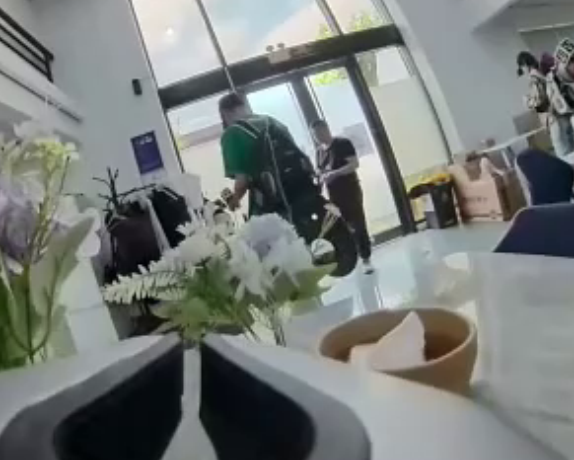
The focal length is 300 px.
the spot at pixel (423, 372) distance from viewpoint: 35cm
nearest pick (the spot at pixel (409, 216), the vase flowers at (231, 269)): the vase flowers at (231, 269)
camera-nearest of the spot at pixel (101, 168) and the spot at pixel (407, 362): the spot at pixel (407, 362)
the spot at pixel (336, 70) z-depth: 391cm
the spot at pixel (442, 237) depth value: 361cm
